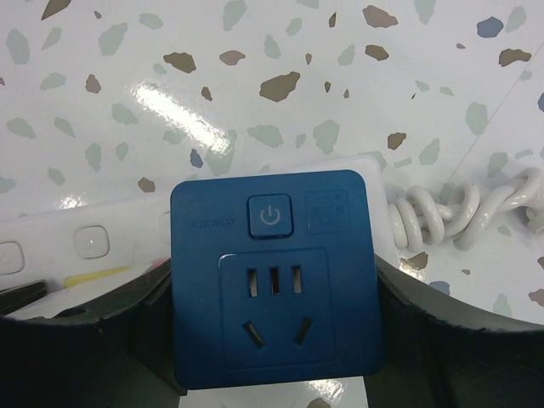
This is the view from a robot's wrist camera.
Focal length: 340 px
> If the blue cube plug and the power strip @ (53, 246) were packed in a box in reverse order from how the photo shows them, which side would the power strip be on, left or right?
right
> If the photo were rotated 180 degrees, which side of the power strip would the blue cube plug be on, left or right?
left
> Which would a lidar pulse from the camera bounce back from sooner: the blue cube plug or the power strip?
the blue cube plug
